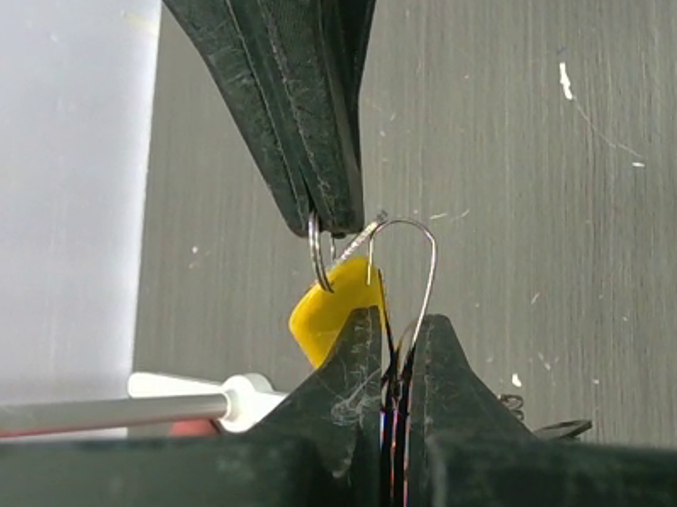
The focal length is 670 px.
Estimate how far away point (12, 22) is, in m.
0.73
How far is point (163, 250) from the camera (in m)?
0.79
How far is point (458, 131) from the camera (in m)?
0.57
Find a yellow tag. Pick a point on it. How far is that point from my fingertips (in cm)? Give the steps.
Where the fingertips would meet: pixel (394, 324), depth ≈ 14.9 cm
Yellow tag: pixel (319, 317), depth ≈ 13.6 cm
Ahead = object depth - fingertip depth = 13.6 - 14.9 = -1.3 cm
Right of the fingertips ≈ -1.5 cm
Down from the fingertips ≈ -0.3 cm
Distance = sqrt(ahead^2 + right^2 + down^2) = sqrt((-1.3)^2 + (-1.5)^2 + (-0.3)^2) = 2.0 cm
